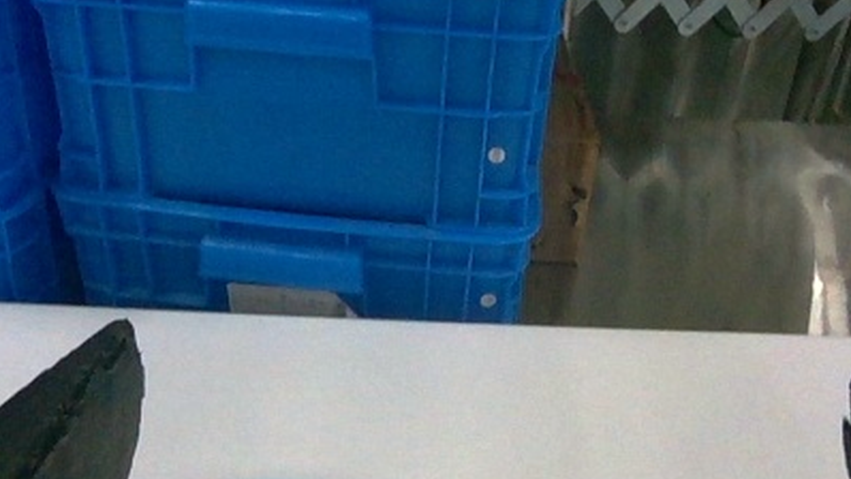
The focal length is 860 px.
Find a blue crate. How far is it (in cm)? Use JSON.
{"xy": [146, 251], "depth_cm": 56.4}
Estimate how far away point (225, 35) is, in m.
0.477
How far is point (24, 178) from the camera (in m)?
0.533
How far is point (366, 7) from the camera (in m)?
0.476
